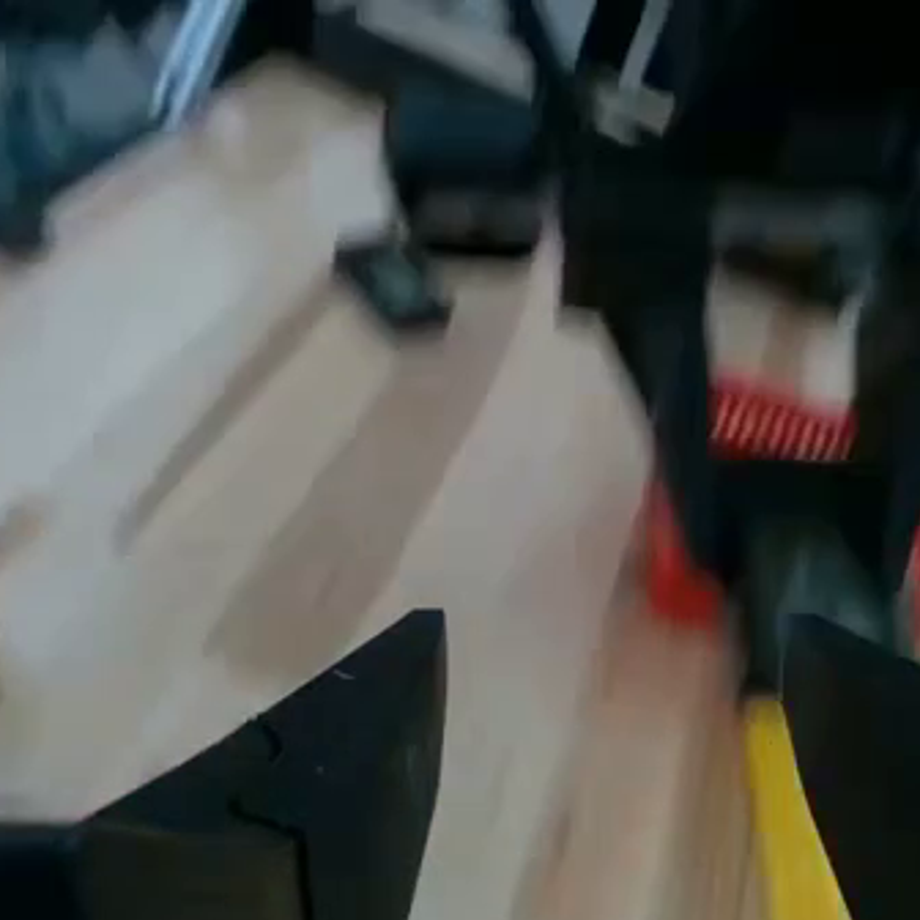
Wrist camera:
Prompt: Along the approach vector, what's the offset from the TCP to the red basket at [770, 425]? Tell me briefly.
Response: Something like 31 cm.

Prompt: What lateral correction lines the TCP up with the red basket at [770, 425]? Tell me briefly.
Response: That's 10 cm right.

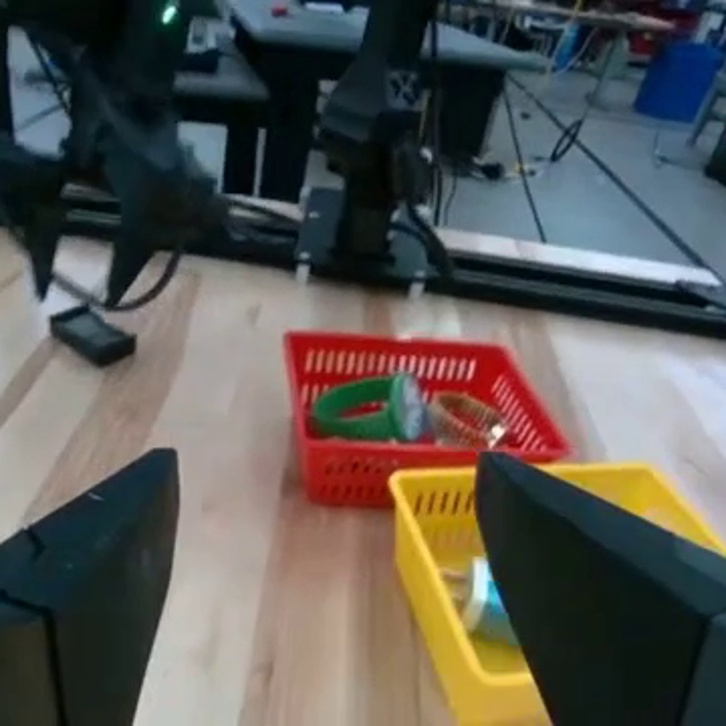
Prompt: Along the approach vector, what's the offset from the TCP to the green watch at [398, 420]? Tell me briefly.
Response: Something like 26 cm.

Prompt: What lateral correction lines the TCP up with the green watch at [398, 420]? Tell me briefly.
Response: That's 7 cm right.

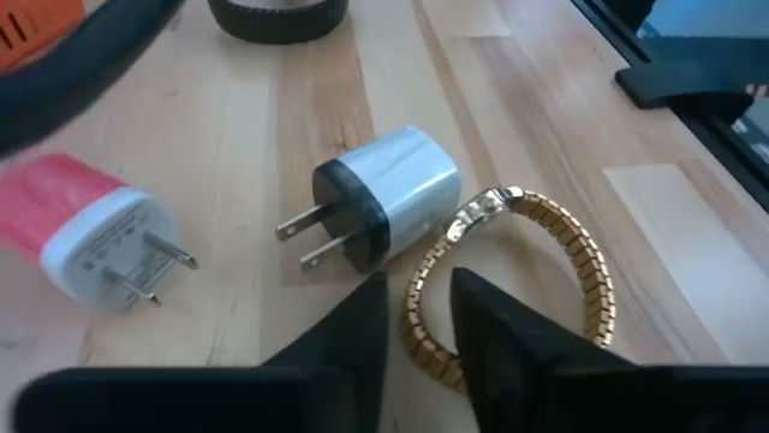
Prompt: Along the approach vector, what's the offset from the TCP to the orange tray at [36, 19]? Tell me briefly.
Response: Something like 9 cm.

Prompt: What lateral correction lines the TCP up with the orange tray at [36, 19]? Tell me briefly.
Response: That's 16 cm left.

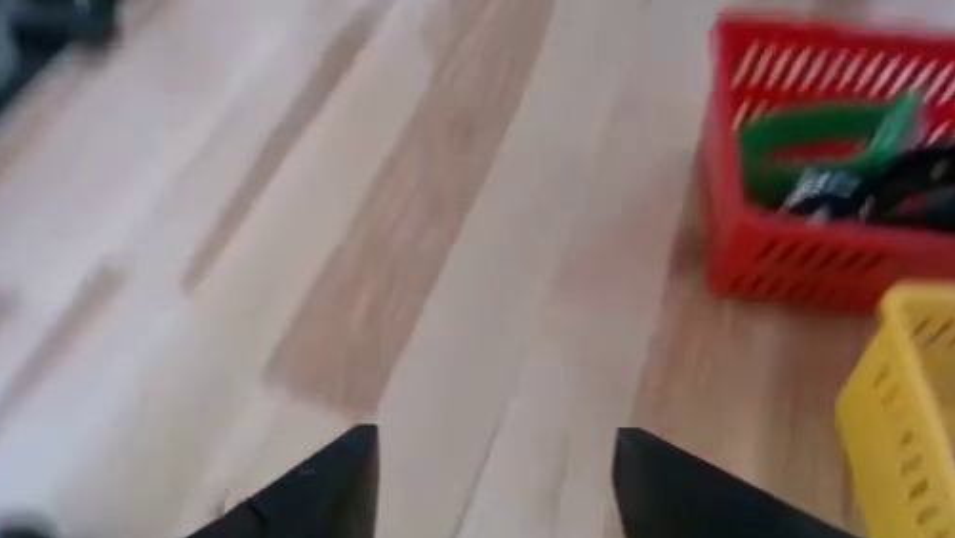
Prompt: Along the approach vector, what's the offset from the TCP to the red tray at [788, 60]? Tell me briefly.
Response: Something like 19 cm.

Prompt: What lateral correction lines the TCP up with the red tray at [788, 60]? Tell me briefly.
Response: That's 13 cm right.

